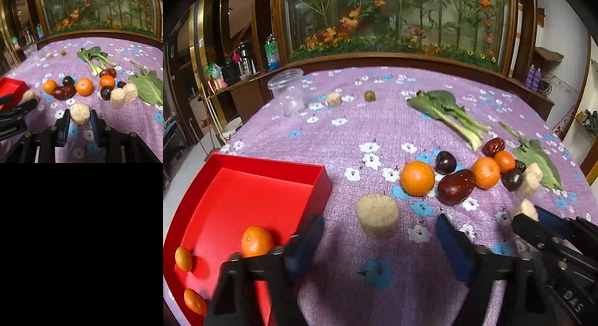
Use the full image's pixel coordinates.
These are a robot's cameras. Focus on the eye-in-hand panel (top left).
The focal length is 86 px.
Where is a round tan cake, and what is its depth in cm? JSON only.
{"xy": [80, 113], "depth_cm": 11.5}
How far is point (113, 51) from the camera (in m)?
0.335
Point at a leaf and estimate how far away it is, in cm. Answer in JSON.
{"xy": [149, 88], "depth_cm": 15.0}
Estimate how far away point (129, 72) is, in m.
0.222
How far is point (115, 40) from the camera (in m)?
0.441
